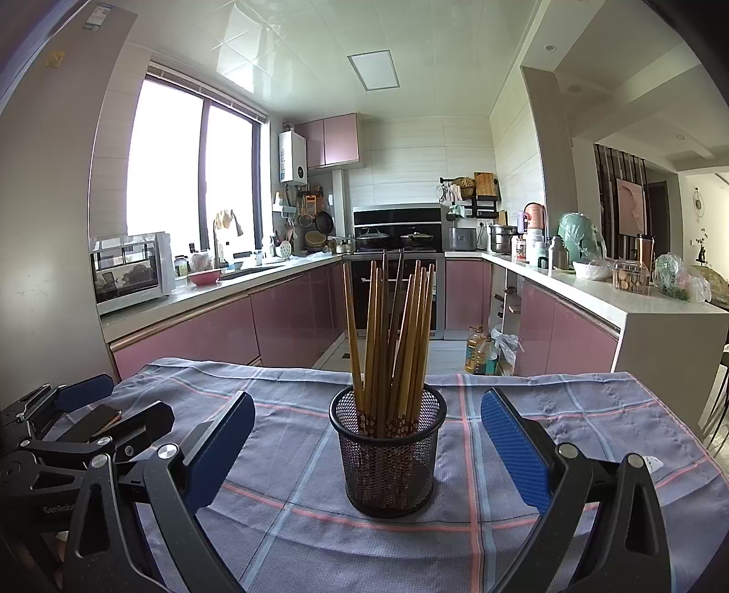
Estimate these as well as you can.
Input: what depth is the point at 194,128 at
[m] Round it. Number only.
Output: 1.36
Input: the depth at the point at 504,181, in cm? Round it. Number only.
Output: 225
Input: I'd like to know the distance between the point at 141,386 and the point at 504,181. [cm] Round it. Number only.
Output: 293
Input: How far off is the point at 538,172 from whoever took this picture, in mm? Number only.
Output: 1406
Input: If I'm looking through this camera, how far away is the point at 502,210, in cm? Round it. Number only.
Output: 243
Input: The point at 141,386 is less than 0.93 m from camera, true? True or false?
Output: true
